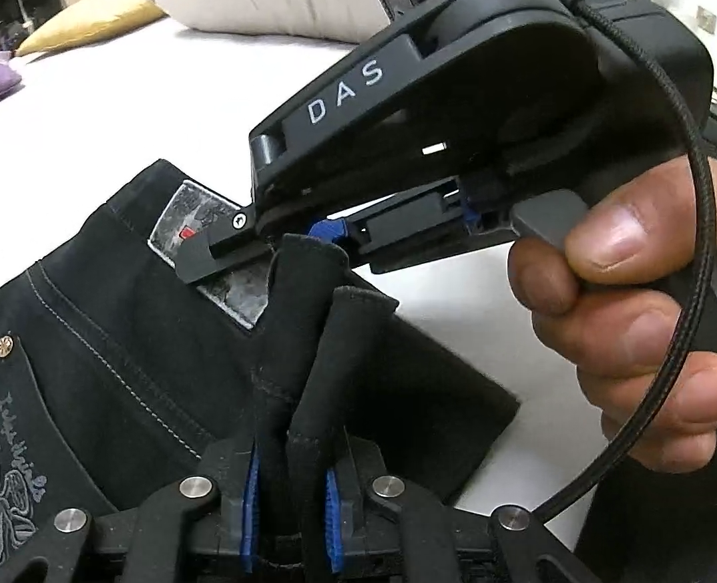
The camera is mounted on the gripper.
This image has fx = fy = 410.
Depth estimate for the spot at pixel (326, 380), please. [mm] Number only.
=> 83
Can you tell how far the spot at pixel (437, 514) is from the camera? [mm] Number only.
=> 70
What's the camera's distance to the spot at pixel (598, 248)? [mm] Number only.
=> 87
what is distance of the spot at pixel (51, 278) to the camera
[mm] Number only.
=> 188
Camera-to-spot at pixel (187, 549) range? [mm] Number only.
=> 57
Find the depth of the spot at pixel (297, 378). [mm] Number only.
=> 87
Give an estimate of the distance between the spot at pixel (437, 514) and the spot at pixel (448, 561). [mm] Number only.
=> 13
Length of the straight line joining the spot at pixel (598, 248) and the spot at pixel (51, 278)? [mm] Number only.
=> 253
